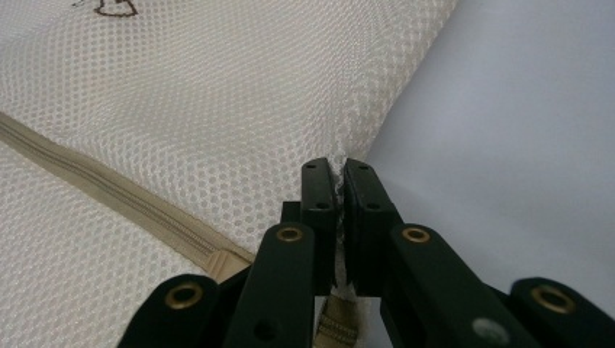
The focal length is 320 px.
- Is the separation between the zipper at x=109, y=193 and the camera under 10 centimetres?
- Nope.
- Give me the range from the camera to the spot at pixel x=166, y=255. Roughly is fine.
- 12 centimetres.
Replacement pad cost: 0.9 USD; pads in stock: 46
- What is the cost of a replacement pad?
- A replacement pad costs 0.9 USD.
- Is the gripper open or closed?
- Closed, or very nearly
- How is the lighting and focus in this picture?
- The light is soft and rather dim, and the picture is mostly clear with some softness in places.
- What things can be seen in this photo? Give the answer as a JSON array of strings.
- ["white mesh fabric item", "tan zipper", "black gripper", "plain pale surface"]
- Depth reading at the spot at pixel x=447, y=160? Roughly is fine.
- 12 centimetres.
